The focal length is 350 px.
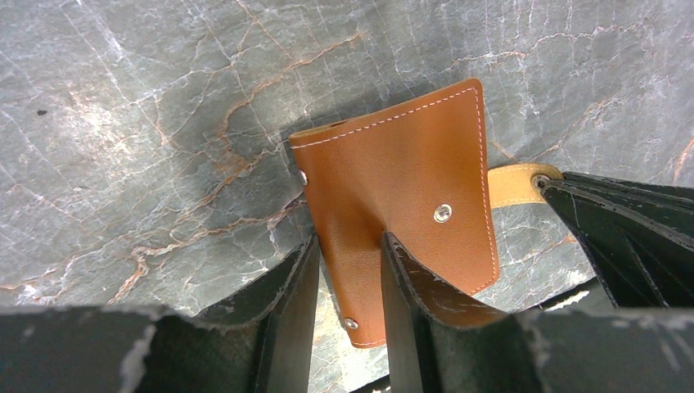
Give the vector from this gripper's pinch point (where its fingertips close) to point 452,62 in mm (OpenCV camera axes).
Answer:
(45, -76, 2)

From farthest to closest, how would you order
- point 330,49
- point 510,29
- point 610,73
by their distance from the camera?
point 610,73 > point 510,29 > point 330,49

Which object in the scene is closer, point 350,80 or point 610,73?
point 350,80

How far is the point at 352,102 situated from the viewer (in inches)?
5.50

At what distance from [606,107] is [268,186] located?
192mm

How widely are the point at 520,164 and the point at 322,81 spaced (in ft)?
0.357

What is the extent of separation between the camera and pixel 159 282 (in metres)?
0.133

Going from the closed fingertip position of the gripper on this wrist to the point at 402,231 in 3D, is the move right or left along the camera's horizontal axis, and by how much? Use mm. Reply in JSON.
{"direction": "right", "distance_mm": 23}

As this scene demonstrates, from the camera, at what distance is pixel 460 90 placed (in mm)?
135

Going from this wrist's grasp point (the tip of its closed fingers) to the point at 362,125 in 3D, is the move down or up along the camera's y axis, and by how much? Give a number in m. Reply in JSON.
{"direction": "up", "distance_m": 0.044}

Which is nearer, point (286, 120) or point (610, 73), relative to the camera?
point (286, 120)

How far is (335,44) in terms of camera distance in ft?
0.428

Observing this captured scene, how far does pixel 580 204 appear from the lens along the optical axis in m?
0.151

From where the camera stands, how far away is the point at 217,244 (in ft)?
0.448

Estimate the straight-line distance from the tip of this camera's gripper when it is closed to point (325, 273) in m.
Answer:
0.021

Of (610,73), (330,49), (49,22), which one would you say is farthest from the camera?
(610,73)

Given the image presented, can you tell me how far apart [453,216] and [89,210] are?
13.8 cm

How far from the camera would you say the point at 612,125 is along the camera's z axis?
0.204m

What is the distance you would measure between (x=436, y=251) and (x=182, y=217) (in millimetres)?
106

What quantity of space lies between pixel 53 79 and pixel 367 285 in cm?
13.0

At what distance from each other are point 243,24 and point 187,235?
0.077m

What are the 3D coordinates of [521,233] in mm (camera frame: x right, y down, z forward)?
(97, 21, 203)

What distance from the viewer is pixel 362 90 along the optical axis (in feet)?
0.459

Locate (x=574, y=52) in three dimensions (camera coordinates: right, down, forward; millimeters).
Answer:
(111, -73, 176)

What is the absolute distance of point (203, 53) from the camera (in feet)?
0.378

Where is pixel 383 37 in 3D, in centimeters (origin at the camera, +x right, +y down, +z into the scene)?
(1.2, -6.2, 13.6)
